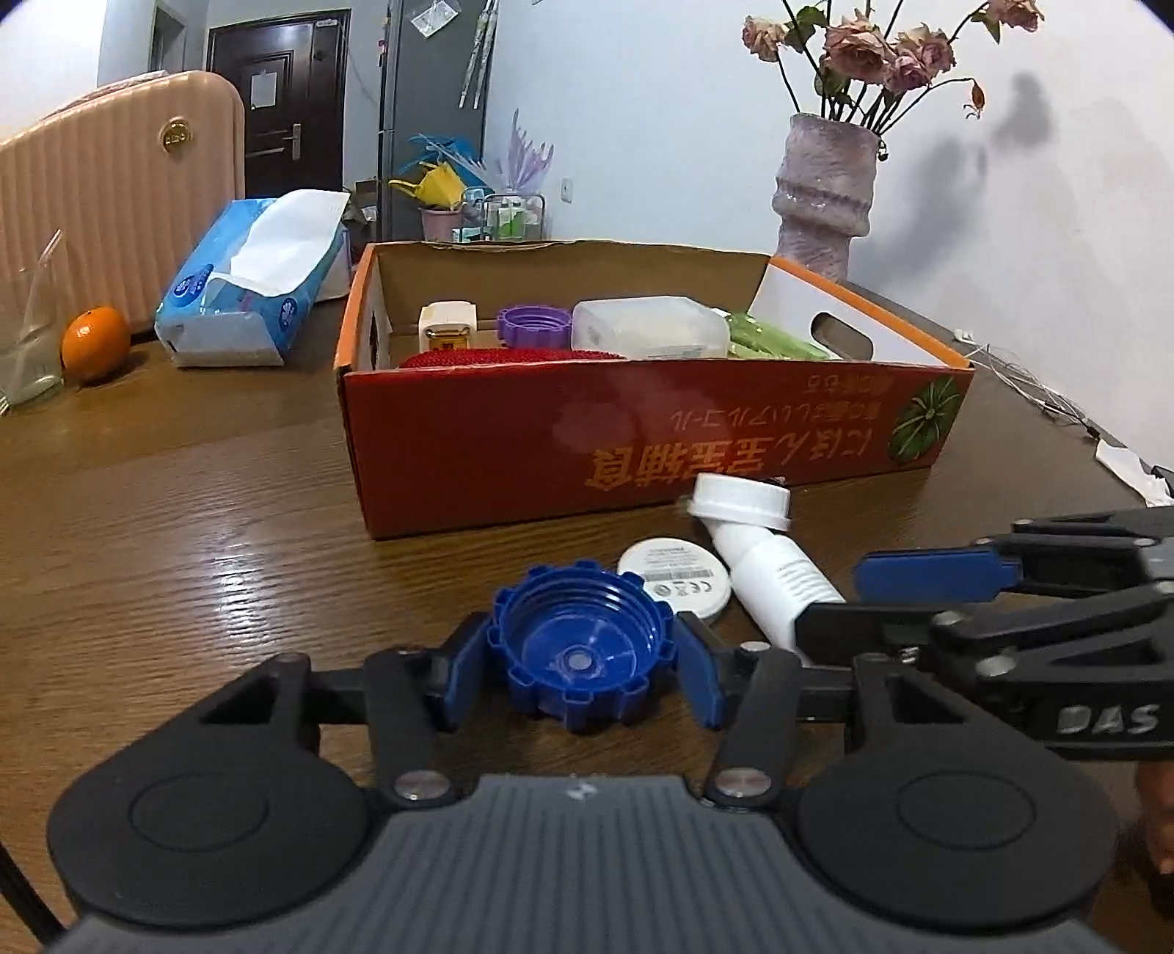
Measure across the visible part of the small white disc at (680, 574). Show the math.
Physical span ≈ 4.0 cm
Edges: (633, 545), (727, 604)
Span in the image = √((727 − 633)² + (604 − 545)²) = 111 px
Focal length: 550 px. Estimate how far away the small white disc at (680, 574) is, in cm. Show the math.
Distance = focal length × physical span / span in the image = 550 × 4.0 / 111 = 19.8 cm
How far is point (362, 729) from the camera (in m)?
0.136
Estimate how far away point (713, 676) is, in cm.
10.7
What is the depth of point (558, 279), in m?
0.378
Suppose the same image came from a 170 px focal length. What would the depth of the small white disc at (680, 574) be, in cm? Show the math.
Distance = focal length × physical span / span in the image = 170 × 4.0 / 111 = 6.1 cm
